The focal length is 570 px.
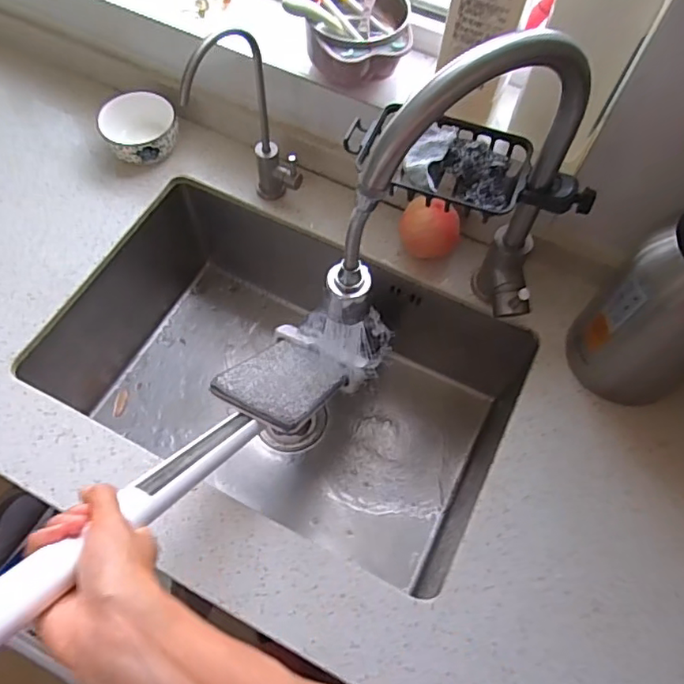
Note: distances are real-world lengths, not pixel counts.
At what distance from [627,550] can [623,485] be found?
0.069m

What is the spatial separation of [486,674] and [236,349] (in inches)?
22.32

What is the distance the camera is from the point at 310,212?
30.61 inches

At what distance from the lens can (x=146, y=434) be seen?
839 millimetres

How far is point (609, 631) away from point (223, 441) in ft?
1.358

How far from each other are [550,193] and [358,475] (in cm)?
47.0

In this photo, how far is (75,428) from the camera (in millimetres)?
625

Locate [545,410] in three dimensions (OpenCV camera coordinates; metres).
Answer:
(0.233, 0.078, 0.652)

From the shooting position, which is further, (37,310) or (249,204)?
(249,204)

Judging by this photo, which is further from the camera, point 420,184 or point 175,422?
point 175,422

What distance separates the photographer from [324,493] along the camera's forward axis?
2.680 feet

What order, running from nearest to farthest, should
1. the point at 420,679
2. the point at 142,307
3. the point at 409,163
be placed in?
the point at 420,679 → the point at 409,163 → the point at 142,307

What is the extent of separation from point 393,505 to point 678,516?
0.354m

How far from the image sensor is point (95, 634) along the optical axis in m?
0.289

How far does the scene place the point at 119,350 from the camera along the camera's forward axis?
2.870 feet

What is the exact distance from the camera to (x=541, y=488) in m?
0.610

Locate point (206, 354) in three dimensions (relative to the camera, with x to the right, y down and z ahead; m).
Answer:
(-0.215, 0.019, 0.904)

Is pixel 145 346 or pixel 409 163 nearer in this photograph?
pixel 409 163

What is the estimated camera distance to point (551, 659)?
539 millimetres

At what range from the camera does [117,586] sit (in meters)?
0.301

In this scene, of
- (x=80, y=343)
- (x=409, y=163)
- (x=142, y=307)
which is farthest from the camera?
(x=142, y=307)

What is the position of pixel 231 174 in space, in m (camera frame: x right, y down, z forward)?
(-0.158, -0.238, 0.810)

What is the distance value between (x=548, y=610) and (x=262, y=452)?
434 millimetres
